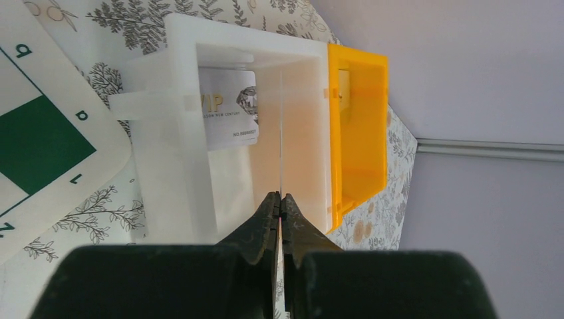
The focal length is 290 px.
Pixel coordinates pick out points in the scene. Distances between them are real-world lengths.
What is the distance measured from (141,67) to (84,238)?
0.103 m

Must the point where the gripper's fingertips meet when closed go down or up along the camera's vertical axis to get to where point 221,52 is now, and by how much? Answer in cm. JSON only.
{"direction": "up", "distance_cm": 7.8}

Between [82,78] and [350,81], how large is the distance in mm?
235

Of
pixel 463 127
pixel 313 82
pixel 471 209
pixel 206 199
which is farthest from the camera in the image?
pixel 471 209

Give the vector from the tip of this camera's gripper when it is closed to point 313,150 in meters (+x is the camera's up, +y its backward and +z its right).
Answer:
(0.028, -0.063, 0.025)

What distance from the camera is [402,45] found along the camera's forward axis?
0.349 meters

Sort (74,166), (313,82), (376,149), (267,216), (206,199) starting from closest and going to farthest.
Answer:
(267,216)
(206,199)
(74,166)
(313,82)
(376,149)

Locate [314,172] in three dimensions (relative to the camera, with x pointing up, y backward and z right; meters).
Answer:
(-0.007, -0.216, 0.024)

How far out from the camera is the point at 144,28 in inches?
6.99

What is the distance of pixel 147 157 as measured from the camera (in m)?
0.160

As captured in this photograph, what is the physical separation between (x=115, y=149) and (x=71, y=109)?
3.1 centimetres

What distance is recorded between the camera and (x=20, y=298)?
144 millimetres

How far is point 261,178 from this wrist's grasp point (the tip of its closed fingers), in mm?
101

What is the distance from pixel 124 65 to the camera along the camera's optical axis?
16.8 cm

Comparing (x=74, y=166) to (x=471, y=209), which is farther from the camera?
(x=471, y=209)

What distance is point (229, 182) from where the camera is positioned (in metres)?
0.238

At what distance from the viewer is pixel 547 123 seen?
458 mm

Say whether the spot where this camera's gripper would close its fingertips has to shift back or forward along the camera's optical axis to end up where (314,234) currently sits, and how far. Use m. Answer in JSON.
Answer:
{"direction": "back", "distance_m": 0.060}

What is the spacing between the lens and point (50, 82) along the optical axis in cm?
14.4

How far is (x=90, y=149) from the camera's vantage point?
0.526 feet

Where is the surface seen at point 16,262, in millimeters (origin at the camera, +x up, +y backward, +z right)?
(-50, -142, -133)

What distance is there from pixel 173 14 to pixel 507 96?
466 millimetres

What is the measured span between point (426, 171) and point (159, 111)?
0.687 m

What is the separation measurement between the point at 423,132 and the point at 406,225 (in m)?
0.223

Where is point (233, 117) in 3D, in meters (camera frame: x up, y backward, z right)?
(0.035, -0.220, -0.038)

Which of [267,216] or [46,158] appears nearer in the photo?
[267,216]

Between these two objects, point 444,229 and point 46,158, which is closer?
point 46,158
